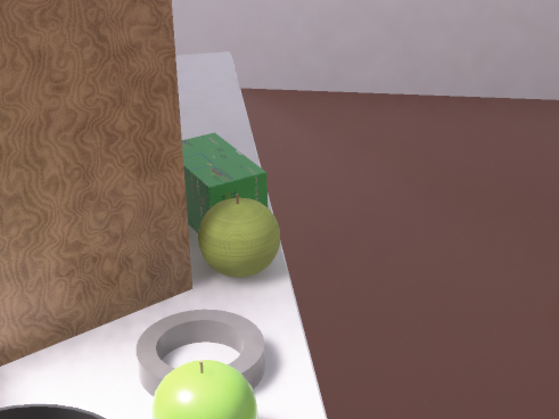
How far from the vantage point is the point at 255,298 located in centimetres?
100.3

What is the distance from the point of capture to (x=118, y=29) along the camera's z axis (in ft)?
2.834

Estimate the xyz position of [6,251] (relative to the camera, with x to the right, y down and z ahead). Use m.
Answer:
(-0.231, 0.035, 0.875)

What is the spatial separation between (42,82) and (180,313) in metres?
0.244

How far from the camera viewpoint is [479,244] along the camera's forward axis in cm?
262.3

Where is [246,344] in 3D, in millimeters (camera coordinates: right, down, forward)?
(-28, 116, 895)

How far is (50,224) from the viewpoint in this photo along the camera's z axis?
89.3 cm

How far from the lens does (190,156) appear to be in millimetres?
1126

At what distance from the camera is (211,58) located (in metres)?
1.611

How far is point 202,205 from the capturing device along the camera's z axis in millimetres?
1086

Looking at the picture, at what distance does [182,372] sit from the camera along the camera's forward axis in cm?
78.0

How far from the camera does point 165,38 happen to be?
896mm

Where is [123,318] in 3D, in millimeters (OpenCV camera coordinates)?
(-147, 102, 978)
